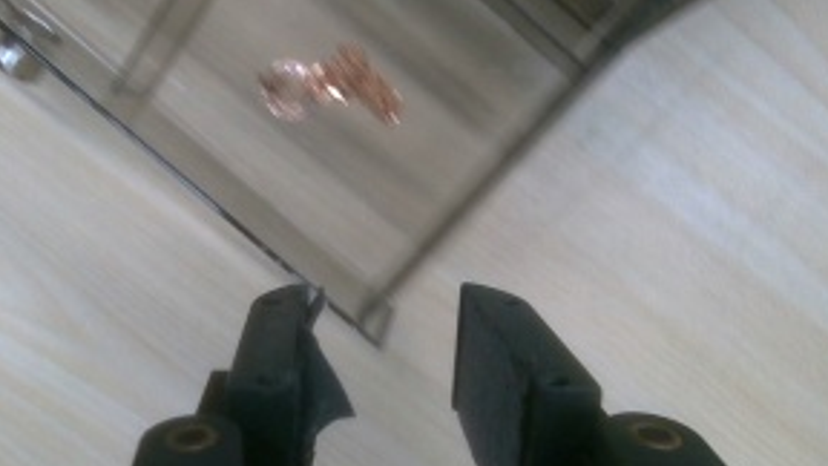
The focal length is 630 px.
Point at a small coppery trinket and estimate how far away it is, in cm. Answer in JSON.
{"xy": [334, 81], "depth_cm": 17.3}
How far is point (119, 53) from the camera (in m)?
0.175
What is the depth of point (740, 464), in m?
0.187
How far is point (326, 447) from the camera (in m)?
0.193
